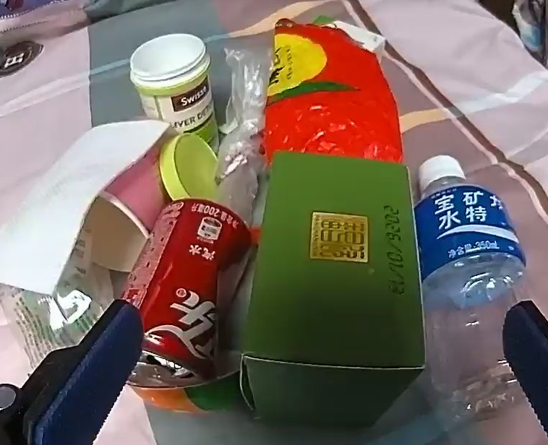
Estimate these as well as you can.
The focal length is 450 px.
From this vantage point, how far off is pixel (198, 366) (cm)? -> 18.7 cm
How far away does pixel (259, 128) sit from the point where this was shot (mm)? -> 288 mm
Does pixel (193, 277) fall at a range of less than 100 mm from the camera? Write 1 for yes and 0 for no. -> 0
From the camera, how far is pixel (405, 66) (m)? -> 0.390 m
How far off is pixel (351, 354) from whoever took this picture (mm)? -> 140 mm
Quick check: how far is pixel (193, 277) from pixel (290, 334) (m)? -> 0.074 m
